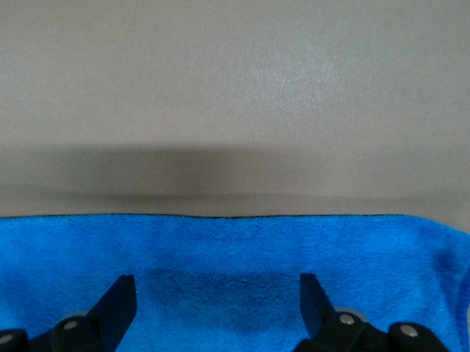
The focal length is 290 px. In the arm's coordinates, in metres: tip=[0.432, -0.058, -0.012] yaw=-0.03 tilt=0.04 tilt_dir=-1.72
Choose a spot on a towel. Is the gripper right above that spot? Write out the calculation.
Towel: pixel (217, 278)
Where the gripper would land: (218, 280)
Error right in the image: about 0.001 m
Error up in the image: about 0.005 m
Image right, in the arm's axes = (cos(yaw), sin(yaw)) = (cos(-0.03), sin(-0.03)) = (1.000, -0.030)
Image up, in the arm's axes = (-sin(yaw), cos(yaw)) = (0.030, 1.000)
Move = error right * image right + error up * image up = 0.001 * (1.000, -0.030) + 0.005 * (0.030, 1.000) = (0.001, 0.005) m
New position = tip + move = (0.432, -0.058) + (0.001, 0.005) = (0.433, -0.053) m
Length of the move = sqrt(0.001^2 + 0.005^2) = 0.005 m
Lined up (within 0.02 m)? 0.005 < 0.02, so yes
